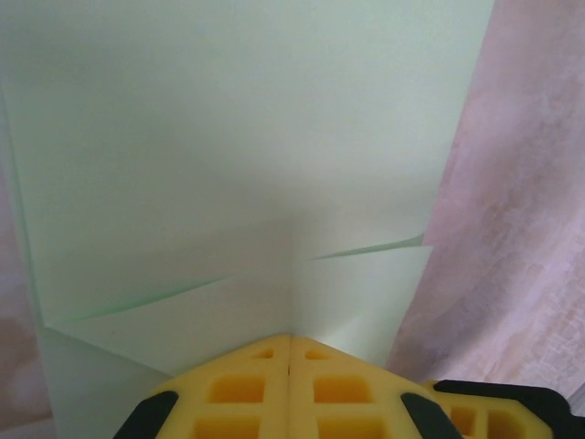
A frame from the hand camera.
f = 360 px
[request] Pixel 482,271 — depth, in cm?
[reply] 14.1 centimetres.
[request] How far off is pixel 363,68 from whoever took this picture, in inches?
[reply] 2.8 inches.
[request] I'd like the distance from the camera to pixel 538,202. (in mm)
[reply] 146 millimetres.
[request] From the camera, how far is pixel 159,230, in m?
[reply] 0.062 metres.
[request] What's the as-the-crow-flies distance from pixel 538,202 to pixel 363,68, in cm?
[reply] 11.7 centimetres.
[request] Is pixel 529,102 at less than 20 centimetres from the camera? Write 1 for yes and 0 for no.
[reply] 1
